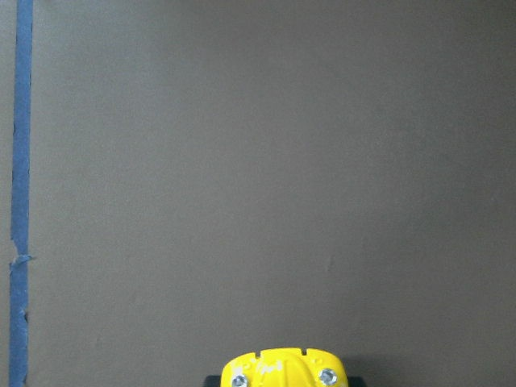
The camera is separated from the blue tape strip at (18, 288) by 0.20 m.
